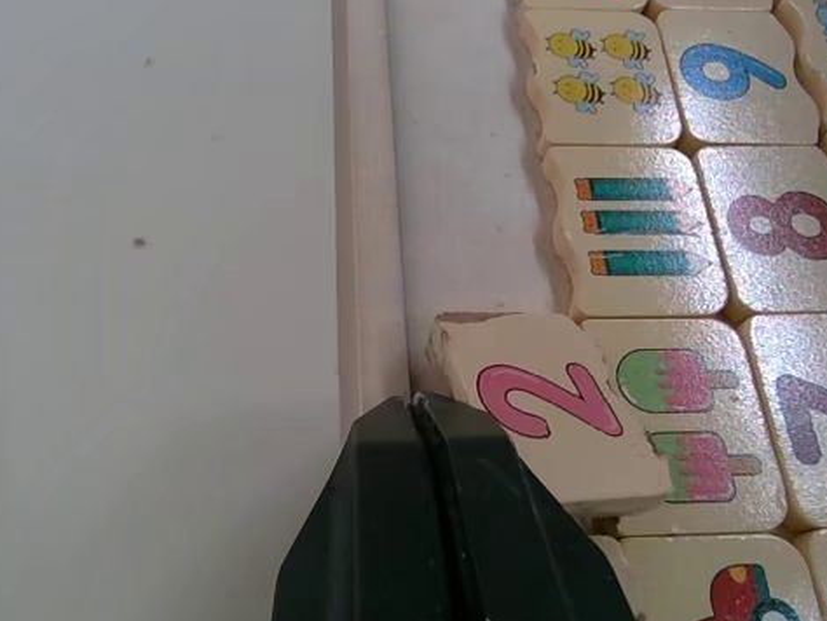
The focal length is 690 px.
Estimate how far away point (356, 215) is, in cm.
12.3
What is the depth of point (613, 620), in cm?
6.0
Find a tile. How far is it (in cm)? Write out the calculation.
Position in the image: (683, 372)
Opposite edges: (668, 321), (705, 533)
Size in pixels = sqrt((705 - 668)^2 + (533 - 321)^2) = 215 px
Actual size: about 3.4 cm
Distance from the camera = focal length * actual size / size in pixels = 690 * 3.4 / 215 = 10.9 cm
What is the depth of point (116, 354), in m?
0.112
